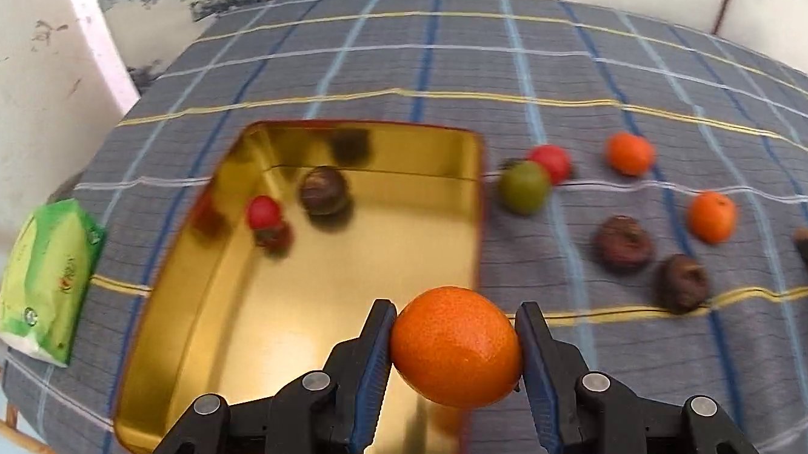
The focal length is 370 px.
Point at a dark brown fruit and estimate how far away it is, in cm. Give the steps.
Location: (324, 192)
Opposite edges: (317, 167), (330, 219)
Span in the image = √((330 - 317)² + (219 - 167)²) = 54 px
Real span ≈ 3.7 cm
Distance from the camera = focal length · real span / span in the image = 370 · 3.7 / 54 = 25.4 cm
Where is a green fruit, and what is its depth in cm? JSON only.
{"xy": [524, 186], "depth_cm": 23.4}
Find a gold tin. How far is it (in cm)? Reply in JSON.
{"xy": [223, 349], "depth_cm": 18.7}
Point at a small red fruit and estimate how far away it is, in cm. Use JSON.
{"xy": [263, 213], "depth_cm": 22.1}
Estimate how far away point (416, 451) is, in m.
0.16
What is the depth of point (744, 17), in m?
0.58
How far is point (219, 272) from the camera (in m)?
0.22
